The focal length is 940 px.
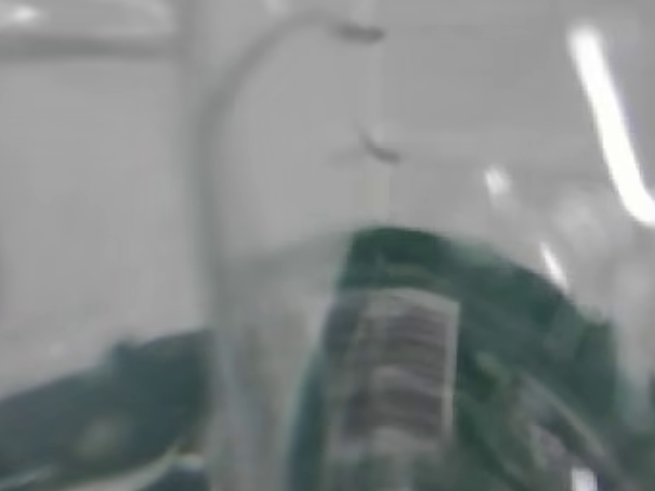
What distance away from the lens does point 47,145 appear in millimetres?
253

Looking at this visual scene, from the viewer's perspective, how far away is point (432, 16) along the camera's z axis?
0.847ft

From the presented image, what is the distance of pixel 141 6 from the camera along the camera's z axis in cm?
26.0

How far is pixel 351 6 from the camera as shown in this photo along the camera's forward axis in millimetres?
258

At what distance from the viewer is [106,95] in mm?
256

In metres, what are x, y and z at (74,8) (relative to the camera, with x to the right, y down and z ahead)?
(-0.069, -0.065, 0.261)

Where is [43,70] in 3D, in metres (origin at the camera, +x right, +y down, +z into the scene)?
(-0.076, -0.047, 0.256)

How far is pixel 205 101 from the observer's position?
10.03 inches

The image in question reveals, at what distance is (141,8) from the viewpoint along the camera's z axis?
260mm

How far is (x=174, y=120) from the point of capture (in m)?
0.254

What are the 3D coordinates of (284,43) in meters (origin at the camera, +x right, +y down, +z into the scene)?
(-0.012, -0.055, 0.257)

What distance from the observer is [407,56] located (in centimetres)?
25.7
